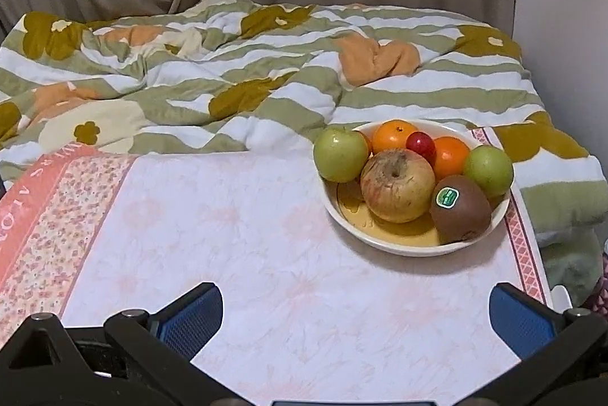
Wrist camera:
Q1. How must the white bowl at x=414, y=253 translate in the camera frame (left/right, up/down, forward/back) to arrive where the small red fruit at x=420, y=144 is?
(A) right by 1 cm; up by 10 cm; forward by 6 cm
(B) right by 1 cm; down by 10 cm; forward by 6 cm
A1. A

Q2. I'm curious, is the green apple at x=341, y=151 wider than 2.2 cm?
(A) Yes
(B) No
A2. A

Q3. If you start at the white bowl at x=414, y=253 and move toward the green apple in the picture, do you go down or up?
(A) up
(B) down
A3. A

